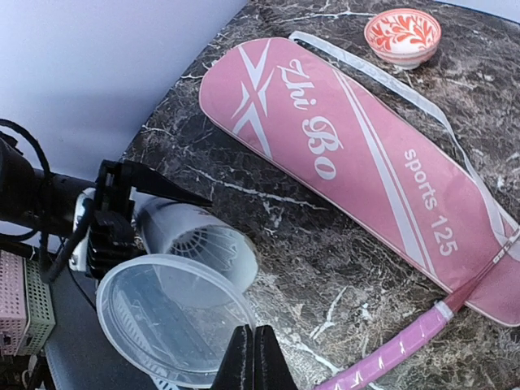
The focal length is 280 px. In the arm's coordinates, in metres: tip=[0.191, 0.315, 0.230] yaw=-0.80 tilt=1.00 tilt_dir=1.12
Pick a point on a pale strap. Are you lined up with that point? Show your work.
Pale strap: pixel (496, 210)
Going straight down, the gripper lands at: (352, 324)
Error right in the image ≈ 0.179 m
Error up in the image ≈ 0.085 m
Image right, in the arm's axes = (cos(yaw), sin(yaw)) = (cos(-0.80), sin(-0.80)) = (0.697, -0.717)
Image up, in the arm's axes = (-sin(yaw), cos(yaw)) = (0.717, 0.697)
Move = error right × image right + error up × image up = 0.179 × (0.697, -0.717) + 0.085 × (0.717, 0.697) = (0.186, -0.069) m
Goal = tip + move = (0.191, 0.315) + (0.186, -0.069) = (0.377, 0.246) m
Distance to move = √(0.186² + (-0.069)²) = 0.198 m
Lined up (within 0.02 m)? 0.198 ≥ 0.02, so no
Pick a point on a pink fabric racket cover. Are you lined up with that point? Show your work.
Pink fabric racket cover: pixel (271, 93)
Going straight down, the gripper lands at: (352, 324)
Error right in the image ≈ -0.078 m
Error up in the image ≈ 0.369 m
Image right, in the arm's axes = (cos(yaw), sin(yaw)) = (cos(-0.80), sin(-0.80)) = (0.697, -0.717)
Image up, in the arm's axes = (-sin(yaw), cos(yaw)) = (0.717, 0.697)
Move = error right × image right + error up × image up = -0.078 × (0.697, -0.717) + 0.369 × (0.717, 0.697) = (0.210, 0.313) m
Goal = tip + move = (0.191, 0.315) + (0.210, 0.313) = (0.401, 0.628) m
Distance to move = √(0.210² + 0.313²) = 0.377 m
Lined up (within 0.02 m)? 0.377 ≥ 0.02, so no
